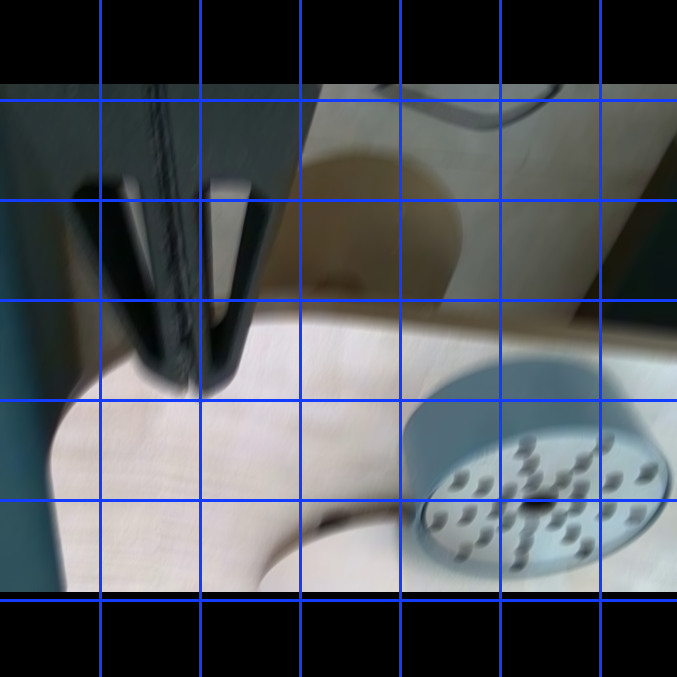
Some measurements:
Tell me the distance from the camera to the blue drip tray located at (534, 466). In camera coordinates, the blue drip tray located at (534, 466) has a depth of 30.3 centimeters.
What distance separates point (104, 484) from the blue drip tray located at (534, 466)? The Euclidean distance from point (104, 484) to the blue drip tray located at (534, 466) measures 24.2 centimeters.
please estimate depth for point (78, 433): Point (78, 433) has a depth from the camera of 33.1 centimeters.
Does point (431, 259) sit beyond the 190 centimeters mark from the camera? no
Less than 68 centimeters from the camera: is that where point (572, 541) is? yes
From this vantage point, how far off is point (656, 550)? In camera coordinates, point (656, 550) has a depth of 45.0 centimeters.
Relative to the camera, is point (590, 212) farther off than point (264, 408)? yes
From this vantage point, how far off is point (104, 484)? Point (104, 484) has a depth from the camera of 36.0 centimeters.
